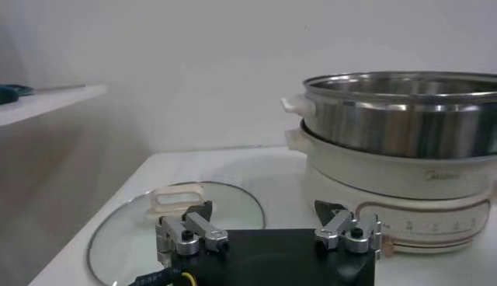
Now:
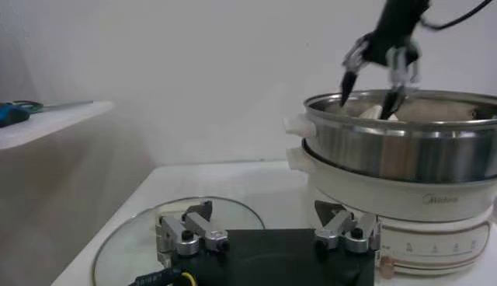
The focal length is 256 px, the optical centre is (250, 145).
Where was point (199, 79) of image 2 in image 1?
[195, 63]
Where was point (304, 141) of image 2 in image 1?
[302, 122]
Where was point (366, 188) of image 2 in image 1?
[367, 166]
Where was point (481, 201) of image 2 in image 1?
[483, 178]
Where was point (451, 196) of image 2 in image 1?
[453, 172]
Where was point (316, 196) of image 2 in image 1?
[316, 177]
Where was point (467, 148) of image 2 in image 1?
[469, 122]
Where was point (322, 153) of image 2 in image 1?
[322, 132]
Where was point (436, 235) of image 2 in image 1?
[437, 213]
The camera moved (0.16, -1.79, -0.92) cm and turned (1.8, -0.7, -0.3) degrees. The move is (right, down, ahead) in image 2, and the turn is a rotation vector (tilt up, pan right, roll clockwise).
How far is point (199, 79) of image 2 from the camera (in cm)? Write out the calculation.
In image 1: (195, 63)
Lens distortion: small
Without the rotation = (195, 63) rotated by (-1.8, 0.7, 0.3) degrees = (199, 72)
Shift in y = 72 - 79 = -7 px, too small to triangulate
Estimated depth ≈ 69.9 cm
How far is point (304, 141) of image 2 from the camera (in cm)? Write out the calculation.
In image 1: (302, 122)
Lens distortion: small
Without the rotation = (302, 122) rotated by (-1.8, 0.7, 0.3) degrees = (305, 130)
Shift in y = 130 - 141 = -11 px
Pixels from centre = 130 - 145 = -15 px
Depth = (focal length · move down - pixels from centre · move ahead) / shift = (256 · (-1.79) - (-15) · (-0.92)) / (-11) = (-458.24 - 13.8) / (-11) = -472.04 / (-11) = 42.9 cm
